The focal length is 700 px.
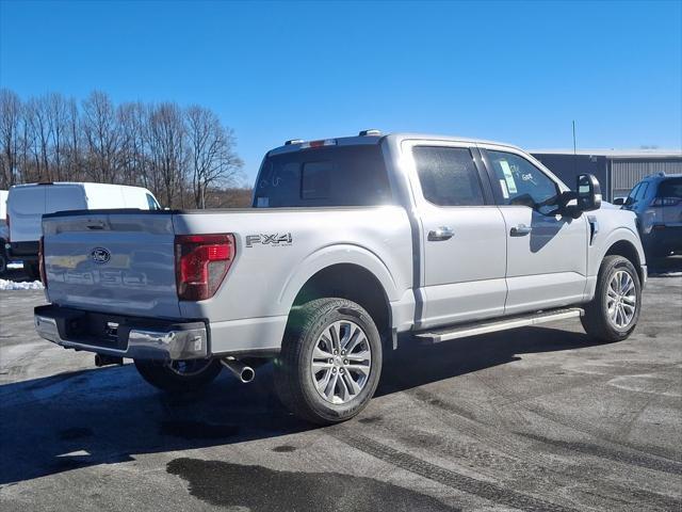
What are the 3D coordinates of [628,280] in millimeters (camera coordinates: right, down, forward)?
(3084, 257, 7535)

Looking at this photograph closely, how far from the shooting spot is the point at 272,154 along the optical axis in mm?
6691

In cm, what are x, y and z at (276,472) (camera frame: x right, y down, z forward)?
(-38, 127, 412)

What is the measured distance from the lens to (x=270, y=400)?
5691 mm

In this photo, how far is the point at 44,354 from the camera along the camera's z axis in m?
7.75

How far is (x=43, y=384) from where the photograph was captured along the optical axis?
20.9ft

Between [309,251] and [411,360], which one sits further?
[411,360]

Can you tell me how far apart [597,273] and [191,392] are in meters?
4.21

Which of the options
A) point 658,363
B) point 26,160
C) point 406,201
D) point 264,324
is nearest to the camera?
point 264,324

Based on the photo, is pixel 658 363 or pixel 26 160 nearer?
pixel 658 363

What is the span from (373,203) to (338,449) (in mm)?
2083

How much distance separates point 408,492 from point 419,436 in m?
0.90

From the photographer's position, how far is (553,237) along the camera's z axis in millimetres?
6621

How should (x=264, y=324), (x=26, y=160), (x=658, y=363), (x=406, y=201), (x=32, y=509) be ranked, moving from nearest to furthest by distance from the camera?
(x=32, y=509), (x=264, y=324), (x=406, y=201), (x=658, y=363), (x=26, y=160)

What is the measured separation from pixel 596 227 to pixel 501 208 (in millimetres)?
1510

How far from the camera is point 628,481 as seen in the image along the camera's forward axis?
12.7 feet

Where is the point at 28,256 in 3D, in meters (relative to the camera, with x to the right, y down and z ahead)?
(-7.51, 0.01, 16.86)

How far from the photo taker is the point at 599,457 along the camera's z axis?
4.25 metres

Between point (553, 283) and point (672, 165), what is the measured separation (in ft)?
125

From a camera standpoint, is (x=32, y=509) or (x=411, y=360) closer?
(x=32, y=509)

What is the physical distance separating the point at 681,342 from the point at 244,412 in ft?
15.7

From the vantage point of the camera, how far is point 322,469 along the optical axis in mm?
4133

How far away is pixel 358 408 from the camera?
5035 mm
